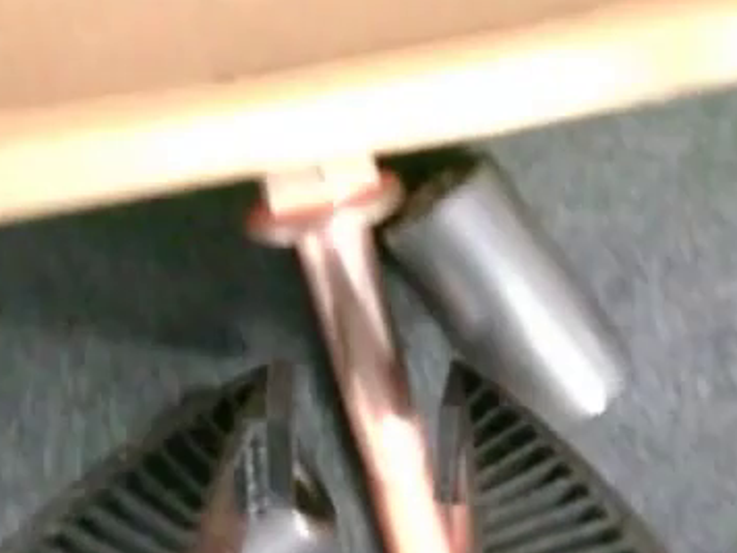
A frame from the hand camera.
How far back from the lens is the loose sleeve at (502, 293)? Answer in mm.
114 mm
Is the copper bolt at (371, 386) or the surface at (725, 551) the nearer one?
the copper bolt at (371, 386)
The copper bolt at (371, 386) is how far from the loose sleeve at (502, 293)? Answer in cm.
2 cm
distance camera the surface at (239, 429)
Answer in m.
0.11 m
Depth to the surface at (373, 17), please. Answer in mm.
117 mm
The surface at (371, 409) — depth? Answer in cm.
12 cm
